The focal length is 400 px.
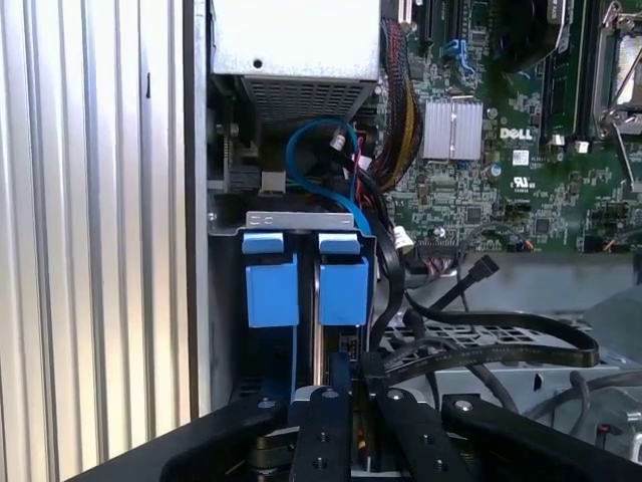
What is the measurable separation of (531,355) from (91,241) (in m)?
0.302

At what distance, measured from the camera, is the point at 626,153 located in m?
0.316

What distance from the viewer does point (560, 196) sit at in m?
0.315

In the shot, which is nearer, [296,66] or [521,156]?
[296,66]

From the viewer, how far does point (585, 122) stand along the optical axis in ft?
0.991

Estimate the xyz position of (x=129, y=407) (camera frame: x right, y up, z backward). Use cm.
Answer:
(-15.6, -13.1, -31.9)

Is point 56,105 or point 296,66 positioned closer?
point 296,66

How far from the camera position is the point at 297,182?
0.221m

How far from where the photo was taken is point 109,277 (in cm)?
30.7

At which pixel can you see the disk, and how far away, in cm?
(343, 286), 16.7 cm

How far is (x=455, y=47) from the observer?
0.278 metres

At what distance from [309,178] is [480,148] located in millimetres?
152

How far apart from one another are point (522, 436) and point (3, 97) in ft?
1.224

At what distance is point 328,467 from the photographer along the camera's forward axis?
0.079 m

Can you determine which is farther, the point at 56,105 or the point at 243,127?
the point at 56,105

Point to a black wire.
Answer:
(482,353)

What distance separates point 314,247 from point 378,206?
0.070 metres

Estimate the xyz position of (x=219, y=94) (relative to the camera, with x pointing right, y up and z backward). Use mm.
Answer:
(-42, 61, -161)

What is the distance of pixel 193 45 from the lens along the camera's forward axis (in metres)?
0.139
